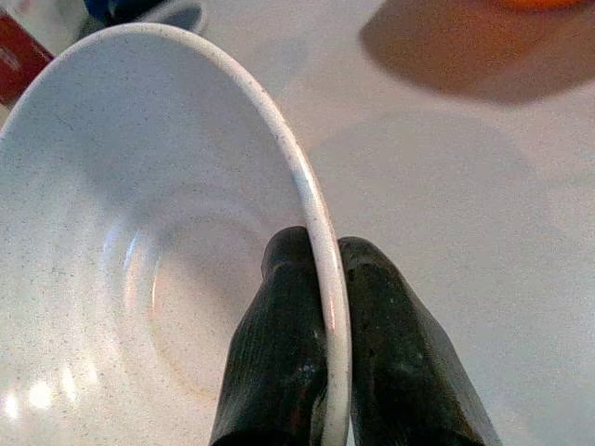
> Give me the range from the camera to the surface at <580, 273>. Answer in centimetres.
Depth: 13.9 centimetres.
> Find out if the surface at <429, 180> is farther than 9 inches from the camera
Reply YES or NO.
NO
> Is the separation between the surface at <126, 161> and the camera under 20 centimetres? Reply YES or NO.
YES
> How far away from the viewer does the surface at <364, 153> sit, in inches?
That's 8.6 inches.
